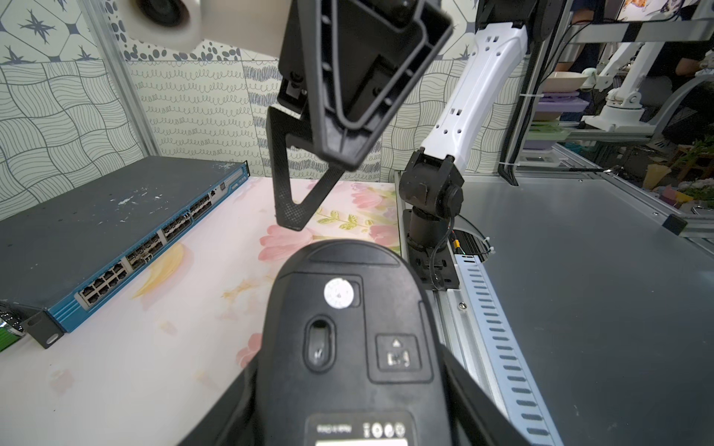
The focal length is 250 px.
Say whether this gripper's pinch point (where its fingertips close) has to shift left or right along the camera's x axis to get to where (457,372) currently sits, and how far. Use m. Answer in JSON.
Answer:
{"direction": "right", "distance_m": 0.030}

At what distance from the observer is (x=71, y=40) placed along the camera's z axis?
559mm

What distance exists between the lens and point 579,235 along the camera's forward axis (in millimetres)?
465

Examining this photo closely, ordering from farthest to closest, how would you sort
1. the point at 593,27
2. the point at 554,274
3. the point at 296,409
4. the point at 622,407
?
the point at 593,27 > the point at 554,274 > the point at 622,407 > the point at 296,409

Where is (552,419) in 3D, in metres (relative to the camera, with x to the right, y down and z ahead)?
(0.192, 0.181, 0.240)

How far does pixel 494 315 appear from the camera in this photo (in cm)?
33.2

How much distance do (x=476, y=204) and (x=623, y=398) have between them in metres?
0.362

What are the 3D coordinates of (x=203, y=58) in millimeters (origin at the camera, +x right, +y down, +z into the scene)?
(-369, -370, 625)

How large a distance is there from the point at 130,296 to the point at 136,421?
7.24 inches

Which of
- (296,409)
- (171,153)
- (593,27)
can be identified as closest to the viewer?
(296,409)

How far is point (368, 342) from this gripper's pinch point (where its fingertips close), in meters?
0.029

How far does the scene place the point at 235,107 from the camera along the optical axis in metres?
0.679

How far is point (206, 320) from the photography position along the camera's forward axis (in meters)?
0.328

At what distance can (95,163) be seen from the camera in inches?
24.37

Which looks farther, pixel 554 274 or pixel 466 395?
pixel 554 274

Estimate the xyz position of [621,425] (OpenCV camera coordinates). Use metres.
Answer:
(0.253, 0.183, 0.235)

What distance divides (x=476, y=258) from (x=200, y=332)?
417 millimetres

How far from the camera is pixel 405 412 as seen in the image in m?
0.063

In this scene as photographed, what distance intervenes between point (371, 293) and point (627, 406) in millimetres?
349

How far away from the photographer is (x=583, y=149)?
0.955 meters

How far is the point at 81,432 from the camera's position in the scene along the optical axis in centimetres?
23.3

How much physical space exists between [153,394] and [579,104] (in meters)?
1.006

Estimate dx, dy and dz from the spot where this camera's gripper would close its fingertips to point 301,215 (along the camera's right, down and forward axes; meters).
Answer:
(-0.029, -0.051, 0.047)

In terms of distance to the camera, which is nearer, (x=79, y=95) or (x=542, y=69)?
(x=542, y=69)

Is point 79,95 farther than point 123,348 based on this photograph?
Yes

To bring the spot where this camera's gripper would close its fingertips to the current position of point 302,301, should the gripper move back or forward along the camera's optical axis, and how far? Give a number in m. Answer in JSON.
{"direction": "back", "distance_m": 0.018}

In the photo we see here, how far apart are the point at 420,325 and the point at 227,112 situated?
77.1 centimetres
